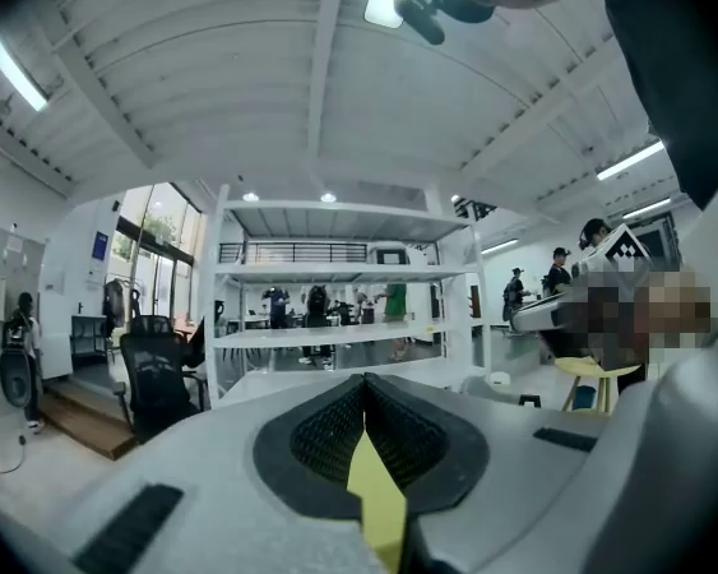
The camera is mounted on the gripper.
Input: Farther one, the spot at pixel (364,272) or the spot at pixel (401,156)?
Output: The spot at pixel (401,156) is further away.
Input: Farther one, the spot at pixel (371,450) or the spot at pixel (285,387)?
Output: The spot at pixel (285,387) is further away.
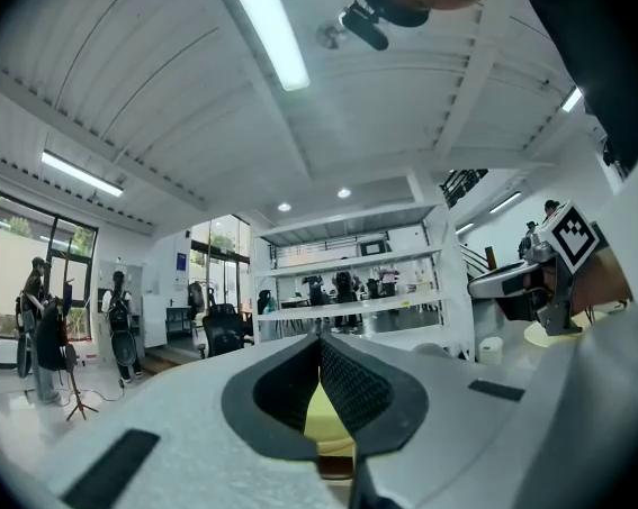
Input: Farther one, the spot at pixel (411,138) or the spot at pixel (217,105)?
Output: The spot at pixel (411,138) is further away.
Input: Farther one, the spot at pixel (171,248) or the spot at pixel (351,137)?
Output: The spot at pixel (171,248) is further away.
